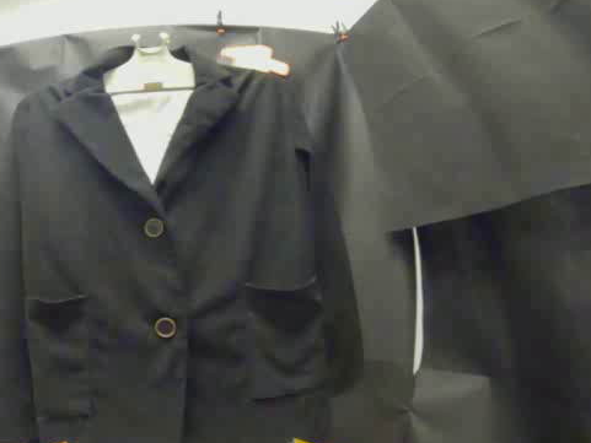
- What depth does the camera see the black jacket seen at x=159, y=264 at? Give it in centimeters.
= 42.5
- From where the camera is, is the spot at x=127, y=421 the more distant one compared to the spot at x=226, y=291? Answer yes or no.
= no
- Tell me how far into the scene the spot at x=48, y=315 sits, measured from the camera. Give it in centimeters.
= 35.7
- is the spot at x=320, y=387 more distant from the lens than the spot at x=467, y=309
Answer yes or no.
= no
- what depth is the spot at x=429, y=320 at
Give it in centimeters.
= 100.3
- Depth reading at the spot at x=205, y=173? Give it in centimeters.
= 48.8
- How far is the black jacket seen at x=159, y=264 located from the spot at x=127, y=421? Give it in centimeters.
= 20.7
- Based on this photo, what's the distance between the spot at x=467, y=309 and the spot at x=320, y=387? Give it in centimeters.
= 58.4
